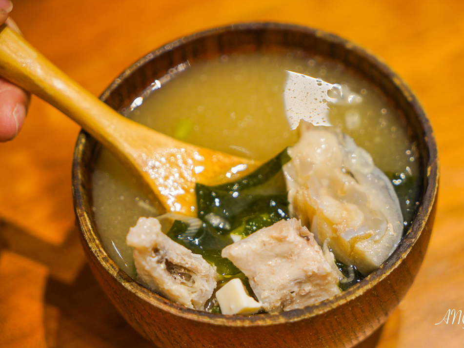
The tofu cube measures 1.4 centimeters across.
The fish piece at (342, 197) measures 3.2 centimeters across.
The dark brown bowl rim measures 11.1 centimeters across.
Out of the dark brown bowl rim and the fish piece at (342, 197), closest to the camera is the dark brown bowl rim.
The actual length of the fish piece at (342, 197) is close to 5.4 centimeters.
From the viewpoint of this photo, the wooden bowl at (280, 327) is 18.8 centimeters away.
